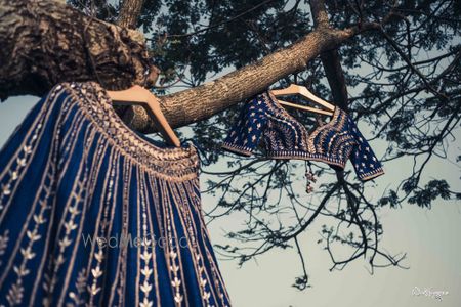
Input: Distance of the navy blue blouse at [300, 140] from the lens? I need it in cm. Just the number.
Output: 267
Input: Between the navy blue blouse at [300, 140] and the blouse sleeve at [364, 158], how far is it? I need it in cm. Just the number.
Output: 36
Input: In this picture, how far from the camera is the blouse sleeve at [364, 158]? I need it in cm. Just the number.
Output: 290
